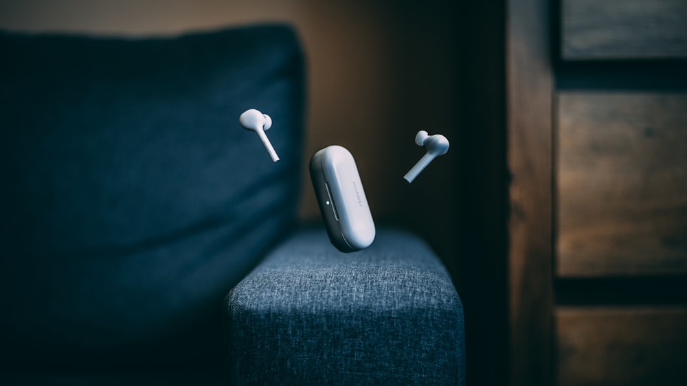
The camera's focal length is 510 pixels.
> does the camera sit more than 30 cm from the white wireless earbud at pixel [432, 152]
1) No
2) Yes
2) Yes
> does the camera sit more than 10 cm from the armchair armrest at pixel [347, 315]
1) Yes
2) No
1) Yes
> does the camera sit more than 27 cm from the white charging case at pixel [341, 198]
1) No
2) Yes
2) Yes
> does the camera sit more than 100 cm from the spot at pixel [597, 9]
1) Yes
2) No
2) No
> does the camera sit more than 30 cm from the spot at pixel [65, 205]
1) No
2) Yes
2) Yes
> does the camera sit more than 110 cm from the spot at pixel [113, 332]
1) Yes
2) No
2) No
